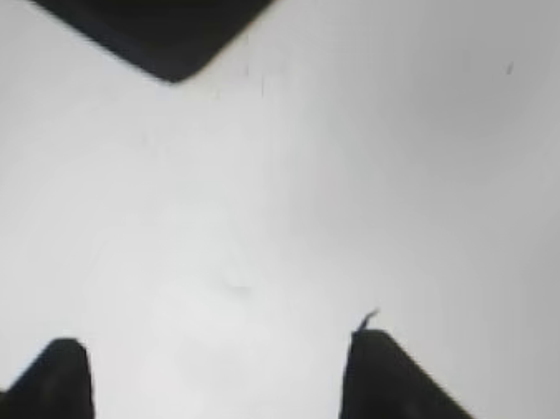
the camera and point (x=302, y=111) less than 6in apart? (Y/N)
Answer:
N.
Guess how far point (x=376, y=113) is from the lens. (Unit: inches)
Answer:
Maybe 13.2in.
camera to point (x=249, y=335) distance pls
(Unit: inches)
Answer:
It's 14.1in away.
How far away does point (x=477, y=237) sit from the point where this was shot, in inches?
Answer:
Point (x=477, y=237) sits about 13.3in away.
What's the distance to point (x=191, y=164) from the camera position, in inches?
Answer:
Close to 13.7in.
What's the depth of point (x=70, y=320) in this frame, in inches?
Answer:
Close to 14.5in.
